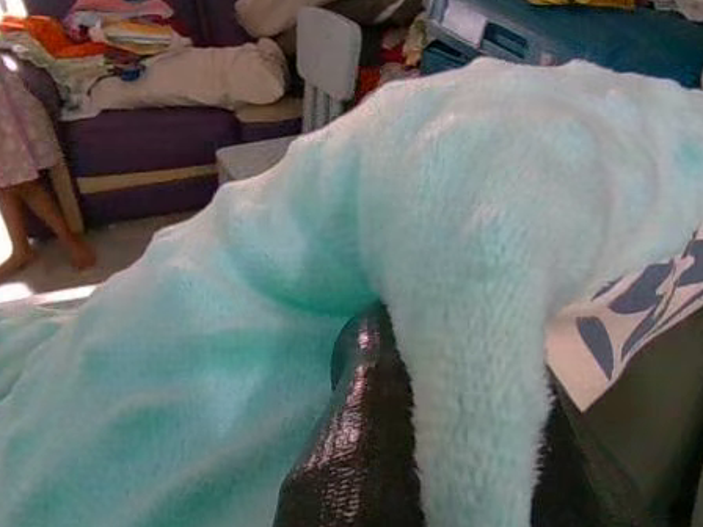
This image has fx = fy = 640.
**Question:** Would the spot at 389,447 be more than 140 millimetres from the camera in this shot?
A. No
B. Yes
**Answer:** A.

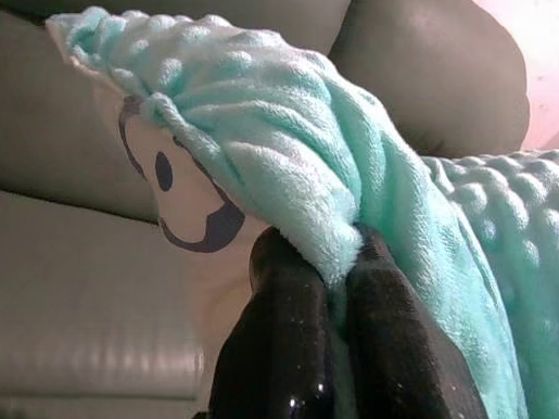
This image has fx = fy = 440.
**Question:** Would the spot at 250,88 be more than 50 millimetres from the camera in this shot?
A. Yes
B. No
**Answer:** A.

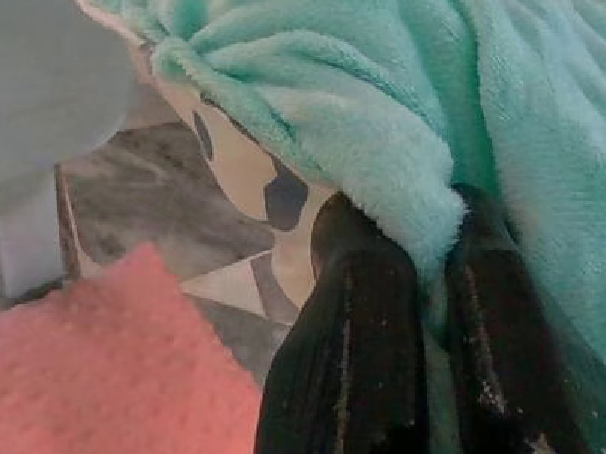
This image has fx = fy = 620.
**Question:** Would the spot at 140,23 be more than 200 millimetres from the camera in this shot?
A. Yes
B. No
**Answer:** B.

